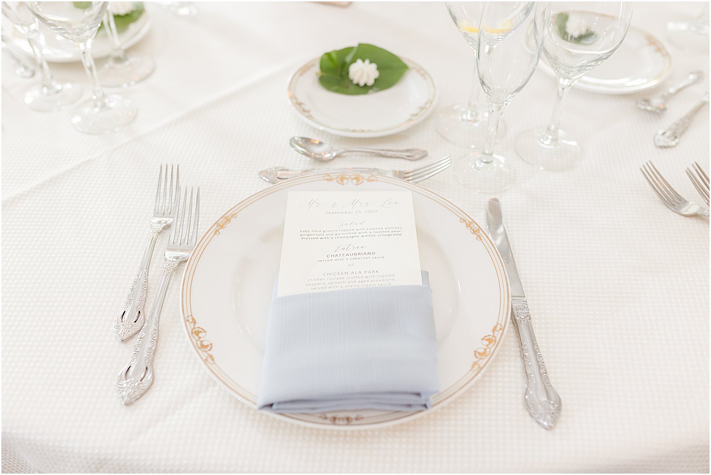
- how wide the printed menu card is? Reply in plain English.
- Around 4.5 in, I'd say.
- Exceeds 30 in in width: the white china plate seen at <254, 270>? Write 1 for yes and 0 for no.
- 0
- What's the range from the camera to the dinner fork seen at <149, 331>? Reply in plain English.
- Roughly 19.6 in from the viewpoint.
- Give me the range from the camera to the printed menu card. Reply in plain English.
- Somewhere near 21.2 in.
